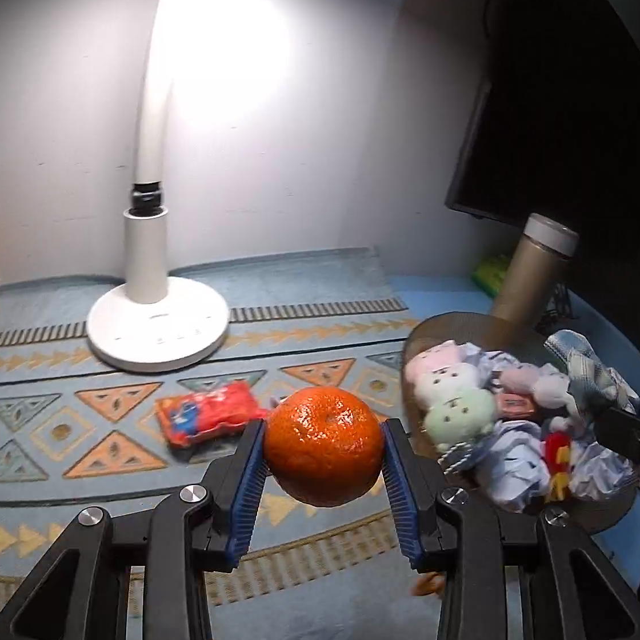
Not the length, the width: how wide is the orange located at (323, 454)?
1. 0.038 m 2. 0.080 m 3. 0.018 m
1
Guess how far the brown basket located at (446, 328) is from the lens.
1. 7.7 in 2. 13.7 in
2
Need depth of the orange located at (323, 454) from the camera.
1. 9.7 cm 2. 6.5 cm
1
